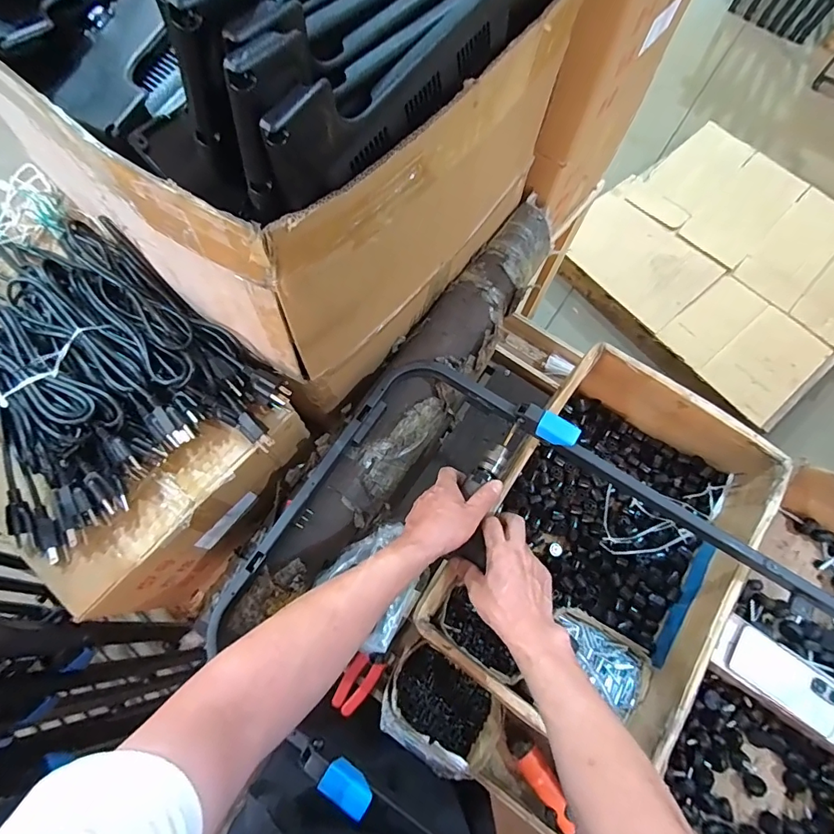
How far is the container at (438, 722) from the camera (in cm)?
69.1
